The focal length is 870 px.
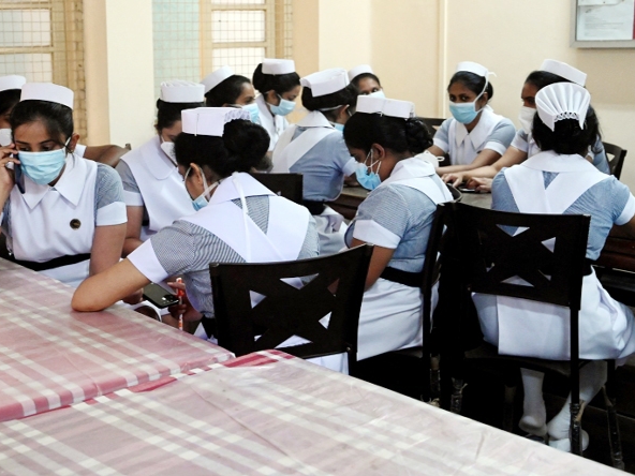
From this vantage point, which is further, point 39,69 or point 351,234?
point 39,69

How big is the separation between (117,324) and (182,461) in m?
0.72

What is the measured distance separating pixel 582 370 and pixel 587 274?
0.99 ft

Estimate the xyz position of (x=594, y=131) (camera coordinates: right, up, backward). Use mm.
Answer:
(820, 316, -2587)

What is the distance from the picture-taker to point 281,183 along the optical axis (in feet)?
9.68

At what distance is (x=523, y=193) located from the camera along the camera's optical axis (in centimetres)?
254

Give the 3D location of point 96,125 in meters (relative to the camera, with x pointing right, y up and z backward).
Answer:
(-1.28, 0.65, -5.00)

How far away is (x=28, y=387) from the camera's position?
59.0 inches

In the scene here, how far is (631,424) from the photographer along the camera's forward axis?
292cm

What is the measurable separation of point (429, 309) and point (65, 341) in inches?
43.4

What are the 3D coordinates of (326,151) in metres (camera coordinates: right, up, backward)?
(0.04, 0.35, -3.57)

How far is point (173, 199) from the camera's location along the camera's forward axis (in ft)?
10.2

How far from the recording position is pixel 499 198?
2.61 metres

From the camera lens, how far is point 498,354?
2.45m

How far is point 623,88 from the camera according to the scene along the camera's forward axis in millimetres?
4992

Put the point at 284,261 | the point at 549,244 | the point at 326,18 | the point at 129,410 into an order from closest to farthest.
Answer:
the point at 129,410
the point at 284,261
the point at 549,244
the point at 326,18

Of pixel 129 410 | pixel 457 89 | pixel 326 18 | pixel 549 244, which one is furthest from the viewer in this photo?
pixel 326 18

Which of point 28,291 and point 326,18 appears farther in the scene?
point 326,18

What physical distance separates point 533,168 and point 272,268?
1059 mm

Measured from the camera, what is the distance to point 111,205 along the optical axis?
8.29 ft

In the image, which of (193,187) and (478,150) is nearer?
(193,187)

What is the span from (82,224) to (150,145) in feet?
2.35

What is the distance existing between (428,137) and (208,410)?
1.43 meters
